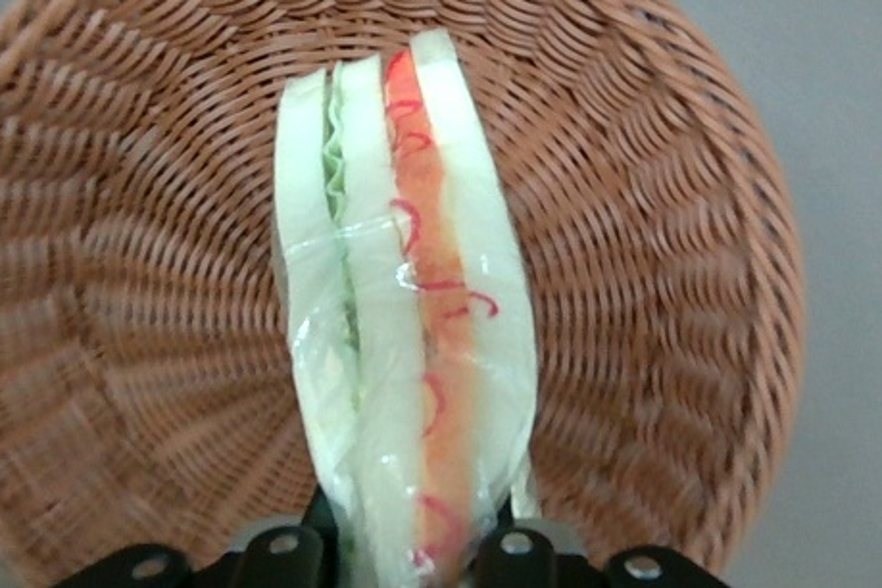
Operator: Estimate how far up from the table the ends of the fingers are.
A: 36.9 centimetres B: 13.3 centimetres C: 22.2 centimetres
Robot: B
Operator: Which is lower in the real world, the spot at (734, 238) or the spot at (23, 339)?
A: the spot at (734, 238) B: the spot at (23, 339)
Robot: B
